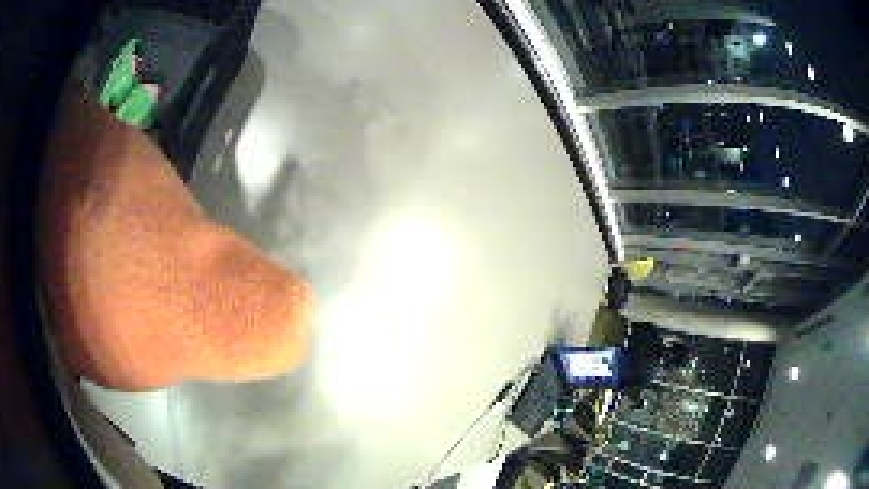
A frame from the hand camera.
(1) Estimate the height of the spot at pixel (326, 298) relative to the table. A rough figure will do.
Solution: Around 0 cm
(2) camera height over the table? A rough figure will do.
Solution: Around 28 cm
